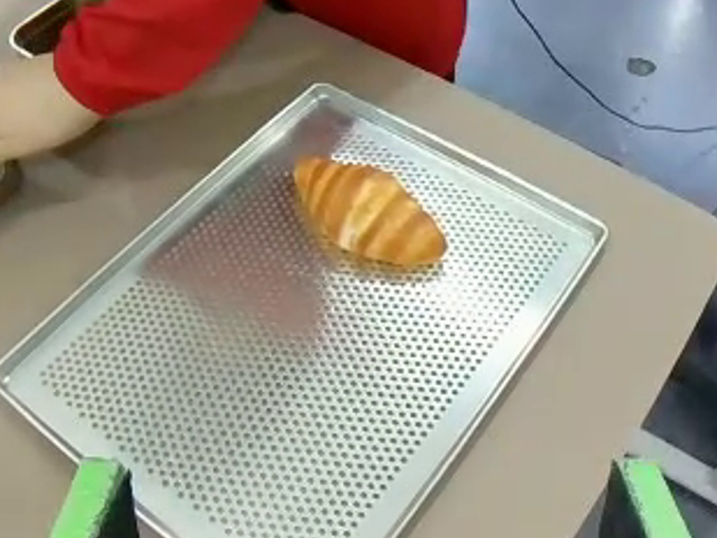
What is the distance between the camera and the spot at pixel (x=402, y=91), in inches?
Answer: It's roughly 31.0in from the lens.
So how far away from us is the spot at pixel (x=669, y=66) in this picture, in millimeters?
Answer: Close to 2205mm.
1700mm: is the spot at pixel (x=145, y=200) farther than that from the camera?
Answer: No.
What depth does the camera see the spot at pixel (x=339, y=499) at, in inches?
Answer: That's 21.5in.
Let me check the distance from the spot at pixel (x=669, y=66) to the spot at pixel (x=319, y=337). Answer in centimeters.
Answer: 192.3cm
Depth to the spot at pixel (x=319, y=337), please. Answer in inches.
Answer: The camera is 24.6in from the spot at pixel (x=319, y=337).
